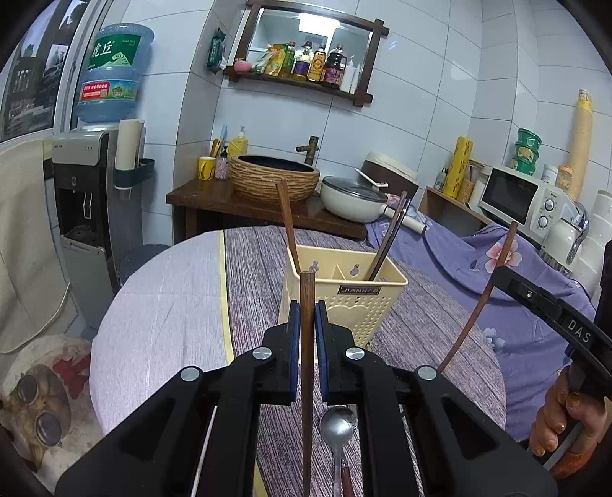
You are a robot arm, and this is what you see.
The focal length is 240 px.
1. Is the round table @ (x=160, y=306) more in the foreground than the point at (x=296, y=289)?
no
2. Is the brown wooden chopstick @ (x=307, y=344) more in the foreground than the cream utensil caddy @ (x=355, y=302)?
yes
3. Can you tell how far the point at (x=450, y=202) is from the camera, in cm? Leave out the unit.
122.7
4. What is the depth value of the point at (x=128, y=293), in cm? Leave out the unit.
32.0
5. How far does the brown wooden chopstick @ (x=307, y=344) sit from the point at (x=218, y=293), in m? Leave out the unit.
0.317
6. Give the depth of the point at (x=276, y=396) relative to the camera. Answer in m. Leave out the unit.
0.065
